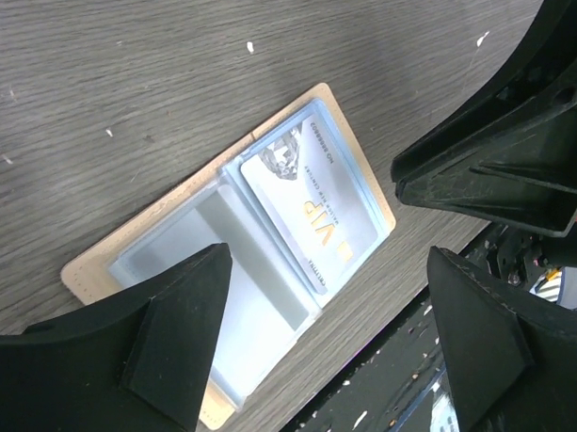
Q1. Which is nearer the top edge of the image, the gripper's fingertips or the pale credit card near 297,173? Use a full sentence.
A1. The pale credit card near 297,173 is nearer the top of the image than the gripper's fingertips.

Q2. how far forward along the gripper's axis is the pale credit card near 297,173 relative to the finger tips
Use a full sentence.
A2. Looking down the gripper's axis, the fingertips are behind the pale credit card near 297,173 by 6.9 cm.

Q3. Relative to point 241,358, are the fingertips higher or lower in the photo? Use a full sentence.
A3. In the photo, the fingertips appear higher than point 241,358.

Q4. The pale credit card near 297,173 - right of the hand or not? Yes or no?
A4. no

